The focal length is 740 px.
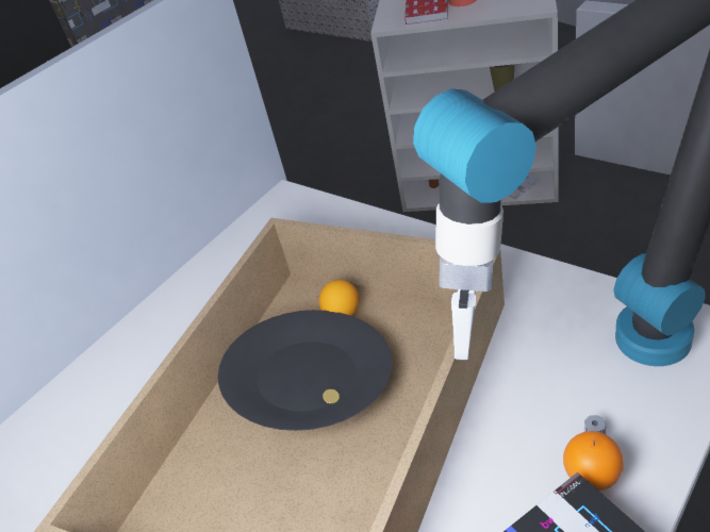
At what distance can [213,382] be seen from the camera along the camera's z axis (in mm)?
1157

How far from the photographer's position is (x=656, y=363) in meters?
1.029

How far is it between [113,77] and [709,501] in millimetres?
1548

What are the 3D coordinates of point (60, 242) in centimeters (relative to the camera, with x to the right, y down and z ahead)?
(-46.6, -3.8, 118.4)

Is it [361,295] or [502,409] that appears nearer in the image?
[502,409]

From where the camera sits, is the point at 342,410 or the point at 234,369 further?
the point at 234,369

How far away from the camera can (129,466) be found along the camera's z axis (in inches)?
39.54

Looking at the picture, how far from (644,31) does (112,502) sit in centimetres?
84.8

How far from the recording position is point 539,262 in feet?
4.063

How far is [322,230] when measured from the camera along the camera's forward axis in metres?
1.217

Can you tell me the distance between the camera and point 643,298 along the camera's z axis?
98.5 cm

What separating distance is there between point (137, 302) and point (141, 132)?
1.011 feet

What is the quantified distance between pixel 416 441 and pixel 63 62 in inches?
29.49

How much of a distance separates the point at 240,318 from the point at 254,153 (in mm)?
417

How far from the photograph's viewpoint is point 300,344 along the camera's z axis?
3.776ft

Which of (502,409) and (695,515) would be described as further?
(695,515)

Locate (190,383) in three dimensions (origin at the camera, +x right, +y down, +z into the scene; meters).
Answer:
(-0.244, 0.174, 1.102)

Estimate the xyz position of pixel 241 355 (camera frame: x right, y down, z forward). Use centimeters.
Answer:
(-17.1, 13.5, 111.9)

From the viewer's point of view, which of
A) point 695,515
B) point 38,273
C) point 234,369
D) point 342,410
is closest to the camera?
point 342,410

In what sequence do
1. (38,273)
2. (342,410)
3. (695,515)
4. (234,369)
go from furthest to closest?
(695,515) > (38,273) > (234,369) > (342,410)

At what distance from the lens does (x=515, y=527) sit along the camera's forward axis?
0.831 meters

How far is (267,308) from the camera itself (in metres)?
1.274

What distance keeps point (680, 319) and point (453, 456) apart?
356 mm
